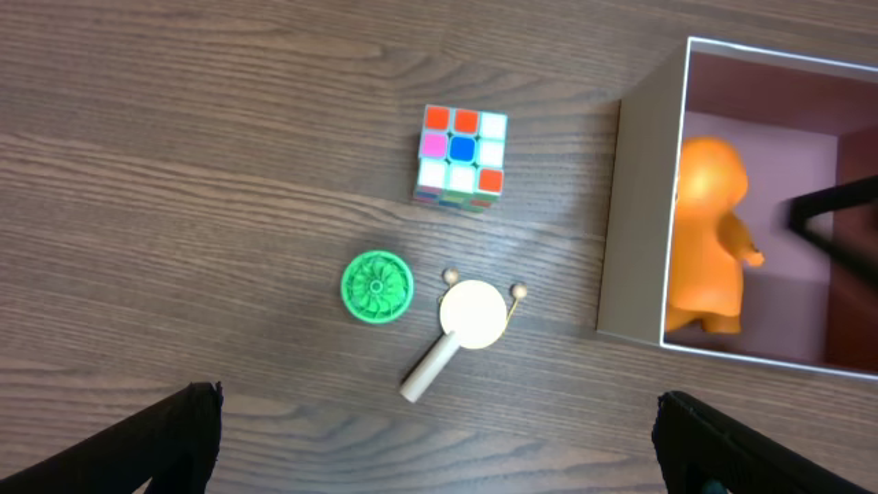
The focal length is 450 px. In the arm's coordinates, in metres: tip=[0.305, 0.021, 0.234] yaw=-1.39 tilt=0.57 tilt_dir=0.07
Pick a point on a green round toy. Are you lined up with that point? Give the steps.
Green round toy: pixel (376, 279)
Going straight down, the gripper lands at: (417, 328)
Gap right in the image ~ -0.029 m
Gap up in the image ~ 0.036 m
Image right, in the arm's axes = (cos(yaw), sin(yaw)) = (cos(-1.39), sin(-1.39)) = (0.180, -0.984)
Image up, in the arm's axes = (-sin(yaw), cos(yaw)) = (0.984, 0.180)
Move = gap right * image right + gap up * image up = -0.029 * (0.180, -0.984) + 0.036 * (0.984, 0.180) = (0.030, 0.035) m
Goal = tip + move = (0.305, 0.021) + (0.030, 0.035) = (0.335, 0.056) m
Distance to move = sqrt(0.030**2 + 0.035**2) = 0.046 m
Lined up (within 0.02 m)? 0.046 >= 0.02, so no
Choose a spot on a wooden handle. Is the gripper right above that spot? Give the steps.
Wooden handle: pixel (443, 350)
Going straight down, the gripper lands at: (417, 328)
Gap right in the image ~ 0.020 m
Gap up in the image ~ -0.015 m
Image right, in the arm's axes = (cos(yaw), sin(yaw)) = (cos(-1.39), sin(-1.39)) = (0.180, -0.984)
Image up, in the arm's axes = (-sin(yaw), cos(yaw)) = (0.984, 0.180)
Move = gap right * image right + gap up * image up = 0.020 * (0.180, -0.984) + (-0.015) * (0.984, 0.180) = (-0.011, -0.022) m
Goal = tip + move = (0.305, 0.021) + (-0.011, -0.022) = (0.294, -0.001) m
Distance to move = sqrt((-0.011)**2 + (-0.022)**2) = 0.025 m
Lined up (within 0.02 m)? 0.025 >= 0.02, so no
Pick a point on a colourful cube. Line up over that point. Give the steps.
Colourful cube: pixel (461, 151)
Going straight down, the gripper lands at: (417, 328)
Gap right in the image ~ 0.027 m
Gap up in the image ~ 0.118 m
Image right, in the arm's axes = (cos(yaw), sin(yaw)) = (cos(-1.39), sin(-1.39)) = (0.180, -0.984)
Image up, in the arm's axes = (-sin(yaw), cos(yaw)) = (0.984, 0.180)
Move = gap right * image right + gap up * image up = 0.027 * (0.180, -0.984) + 0.118 * (0.984, 0.180) = (0.121, -0.005) m
Goal = tip + move = (0.305, 0.021) + (0.121, -0.005) = (0.426, 0.016) m
Distance to move = sqrt(0.121**2 + (-0.005)**2) = 0.121 m
Lined up before moving (within 0.02 m)? 0.121 >= 0.02, so no
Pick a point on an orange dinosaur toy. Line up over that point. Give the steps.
Orange dinosaur toy: pixel (711, 246)
Going straight down, the gripper lands at: (417, 328)
Gap right in the image ~ 0.191 m
Gap up in the image ~ 0.058 m
Image right, in the arm's axes = (cos(yaw), sin(yaw)) = (cos(-1.39), sin(-1.39)) = (0.180, -0.984)
Image up, in the arm's axes = (-sin(yaw), cos(yaw)) = (0.984, 0.180)
Move = gap right * image right + gap up * image up = 0.191 * (0.180, -0.984) + 0.058 * (0.984, 0.180) = (0.091, -0.178) m
Goal = tip + move = (0.305, 0.021) + (0.091, -0.178) = (0.396, -0.157) m
Distance to move = sqrt(0.091**2 + (-0.178)**2) = 0.200 m
Lined up before moving (within 0.02 m)? 0.200 >= 0.02, so no
